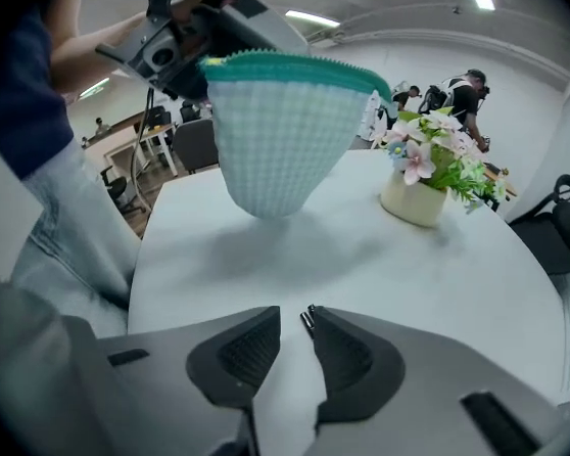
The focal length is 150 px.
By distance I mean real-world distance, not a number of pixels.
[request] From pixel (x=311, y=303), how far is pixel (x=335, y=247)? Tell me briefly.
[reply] Looks like 8.7 cm.
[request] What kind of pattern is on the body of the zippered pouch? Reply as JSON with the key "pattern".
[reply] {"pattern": "checked"}
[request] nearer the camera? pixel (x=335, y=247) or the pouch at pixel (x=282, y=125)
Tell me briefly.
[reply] The pouch at pixel (x=282, y=125) is in front.
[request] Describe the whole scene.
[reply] A gripper reaches over a table in a large indoor room, with a zippered pouch held up above the table and a pot of flowers further back. A person stands close by on the left. Other people, chairs and desks can be seen in the background.
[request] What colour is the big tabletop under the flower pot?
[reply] White
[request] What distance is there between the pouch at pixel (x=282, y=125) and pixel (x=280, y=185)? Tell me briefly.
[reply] The distance is about 6.4 cm.
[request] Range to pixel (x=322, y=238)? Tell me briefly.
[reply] The camera is 22.3 cm from pixel (x=322, y=238).
